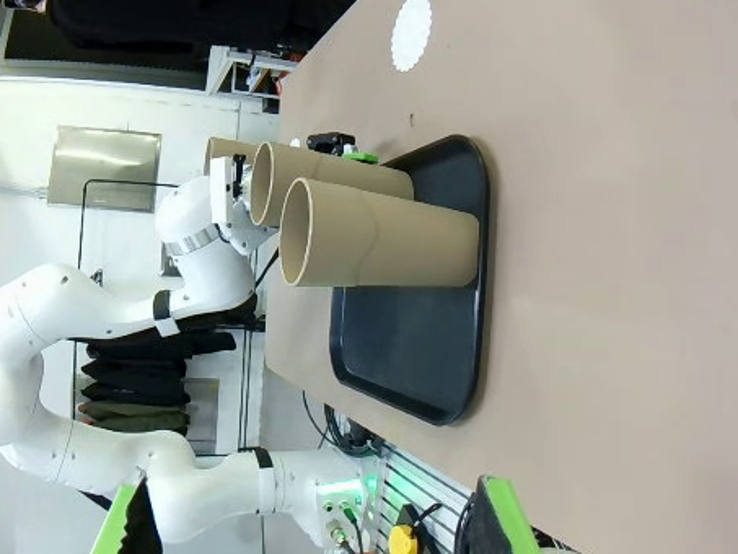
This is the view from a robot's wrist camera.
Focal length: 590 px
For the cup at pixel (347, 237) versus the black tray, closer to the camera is the cup.
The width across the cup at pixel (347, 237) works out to 0.072 metres.
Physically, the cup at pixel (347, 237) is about 0.168 metres in length.
